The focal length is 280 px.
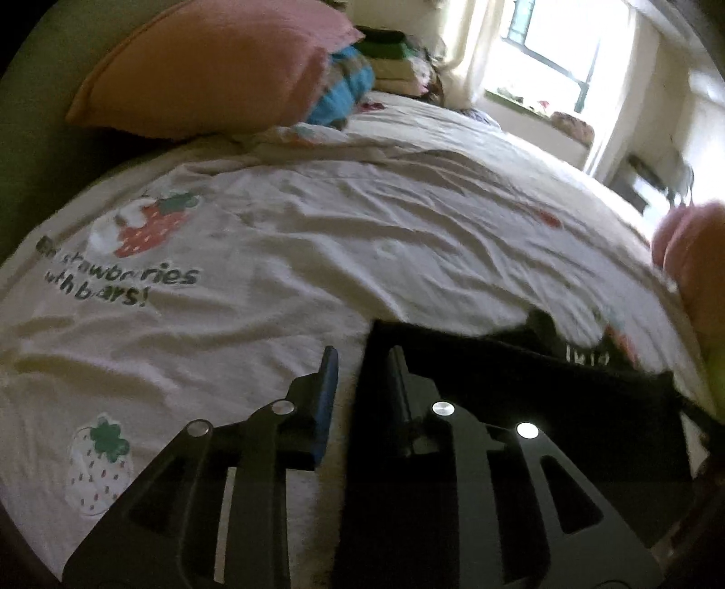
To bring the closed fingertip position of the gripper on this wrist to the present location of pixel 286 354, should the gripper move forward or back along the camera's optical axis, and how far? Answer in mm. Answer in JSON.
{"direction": "forward", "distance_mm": 42}

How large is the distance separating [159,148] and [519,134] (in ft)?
9.02

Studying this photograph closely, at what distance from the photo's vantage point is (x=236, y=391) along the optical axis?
14.8 centimetres

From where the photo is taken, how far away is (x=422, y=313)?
21.8cm

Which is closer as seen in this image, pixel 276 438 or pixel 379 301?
pixel 276 438

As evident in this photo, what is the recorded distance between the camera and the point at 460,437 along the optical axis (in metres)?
0.06

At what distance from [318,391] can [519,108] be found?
2.85 metres

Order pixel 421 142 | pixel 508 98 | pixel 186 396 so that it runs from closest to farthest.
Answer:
pixel 186 396 < pixel 421 142 < pixel 508 98

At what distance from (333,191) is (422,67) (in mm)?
1510

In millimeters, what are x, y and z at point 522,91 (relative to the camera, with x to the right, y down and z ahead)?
(1639, -2014, 1960)

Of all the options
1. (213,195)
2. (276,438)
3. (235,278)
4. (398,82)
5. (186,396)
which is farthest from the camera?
(398,82)

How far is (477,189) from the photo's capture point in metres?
0.40

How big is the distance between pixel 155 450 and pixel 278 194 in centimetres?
27.4

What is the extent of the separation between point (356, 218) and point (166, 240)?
19.6 cm

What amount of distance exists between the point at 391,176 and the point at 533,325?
0.28 metres

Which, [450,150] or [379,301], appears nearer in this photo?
[379,301]

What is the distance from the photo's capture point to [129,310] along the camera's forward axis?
0.525ft

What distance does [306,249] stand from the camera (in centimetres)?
23.7

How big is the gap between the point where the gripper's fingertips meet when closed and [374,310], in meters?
0.08

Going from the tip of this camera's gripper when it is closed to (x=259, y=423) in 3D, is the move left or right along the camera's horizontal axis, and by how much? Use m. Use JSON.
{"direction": "left", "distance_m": 0.029}

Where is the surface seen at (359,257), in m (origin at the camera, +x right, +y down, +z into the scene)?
(-0.002, -0.028, 0.247)

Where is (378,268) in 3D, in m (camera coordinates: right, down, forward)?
(0.014, -0.018, 0.243)

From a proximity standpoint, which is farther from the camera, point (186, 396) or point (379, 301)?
point (379, 301)

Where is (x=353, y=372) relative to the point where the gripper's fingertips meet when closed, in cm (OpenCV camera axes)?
(-0.5, 1.9, 4.4)

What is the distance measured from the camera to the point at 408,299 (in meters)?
0.23

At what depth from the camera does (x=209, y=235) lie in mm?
233

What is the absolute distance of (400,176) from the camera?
38.1 centimetres
